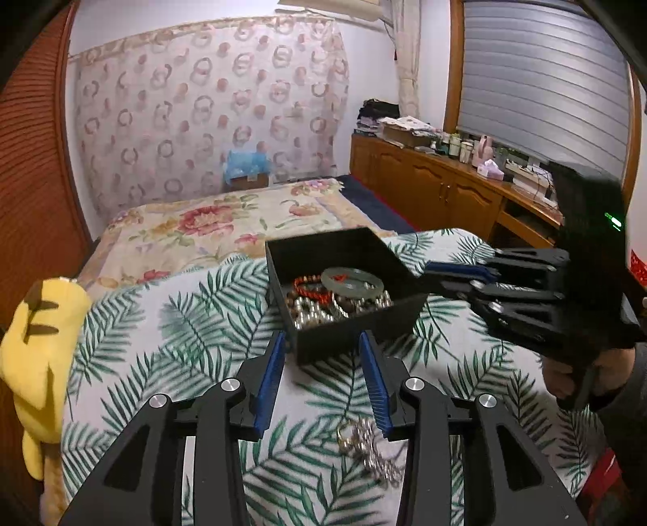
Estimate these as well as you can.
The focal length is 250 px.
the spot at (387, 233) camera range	97.4 centimeters
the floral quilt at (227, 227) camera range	98.1 centimeters
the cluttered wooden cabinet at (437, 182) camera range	138.6 centimeters
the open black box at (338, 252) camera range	30.1 centimeters
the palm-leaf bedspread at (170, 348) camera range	21.1 centimeters
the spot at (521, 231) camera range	94.9 centimeters
